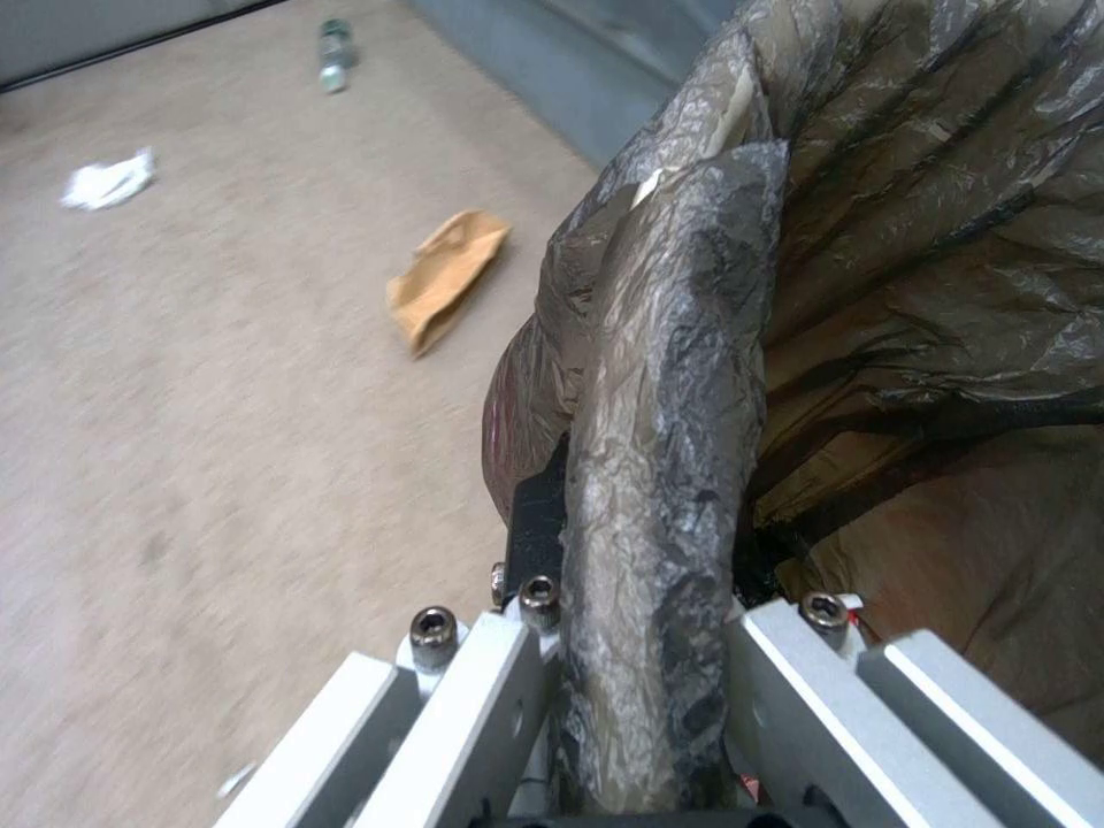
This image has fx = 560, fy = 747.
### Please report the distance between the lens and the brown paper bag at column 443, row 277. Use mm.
723 mm

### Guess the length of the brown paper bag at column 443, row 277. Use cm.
19.9 cm

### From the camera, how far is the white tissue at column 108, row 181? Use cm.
98.8 cm

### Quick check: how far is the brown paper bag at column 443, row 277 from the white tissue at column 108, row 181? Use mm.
725 mm

